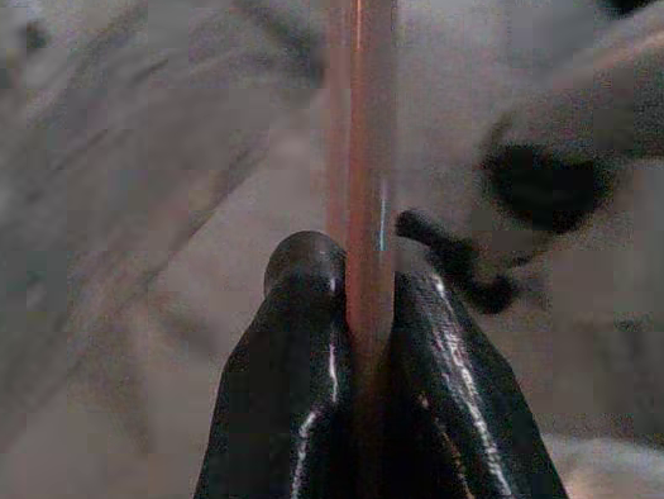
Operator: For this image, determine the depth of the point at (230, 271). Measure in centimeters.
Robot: 67.9 centimeters
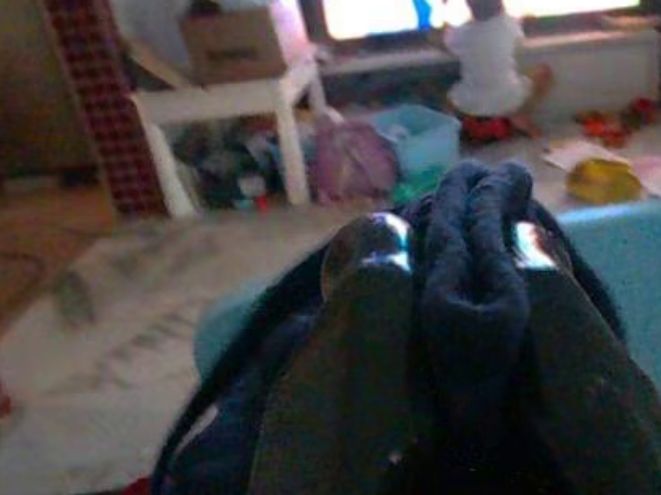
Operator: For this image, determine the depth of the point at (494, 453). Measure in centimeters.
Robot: 6.5 centimeters
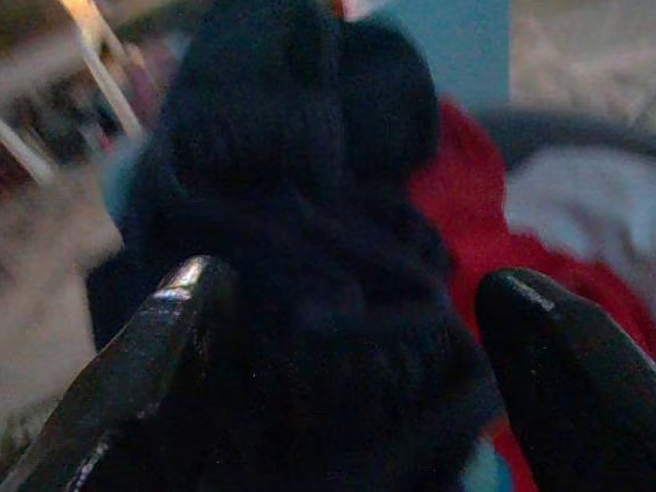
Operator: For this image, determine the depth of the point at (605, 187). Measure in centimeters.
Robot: 27.6 centimeters
